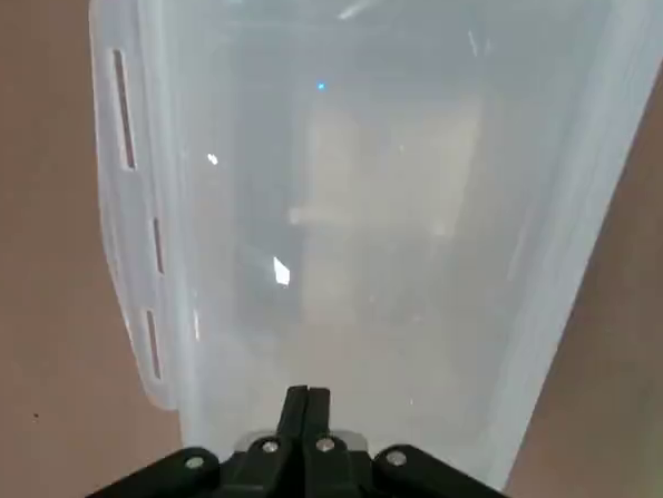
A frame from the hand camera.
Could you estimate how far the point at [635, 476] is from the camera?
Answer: 14.3 in
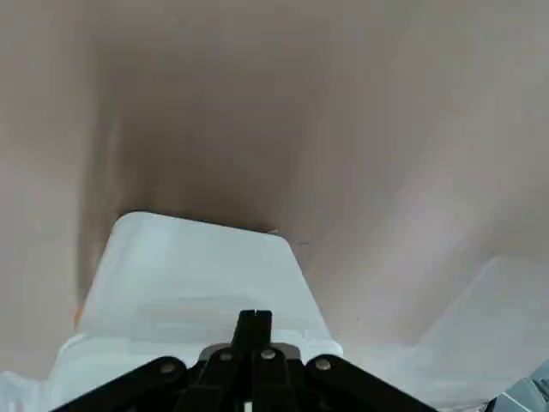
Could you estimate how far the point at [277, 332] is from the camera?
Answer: 6.8 in
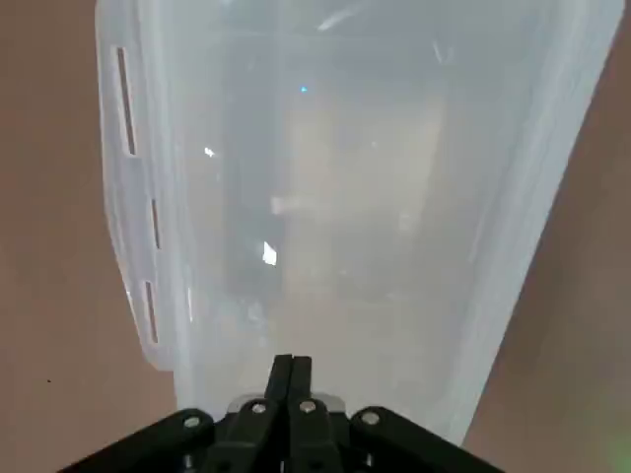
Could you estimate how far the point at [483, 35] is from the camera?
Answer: 8.9 in
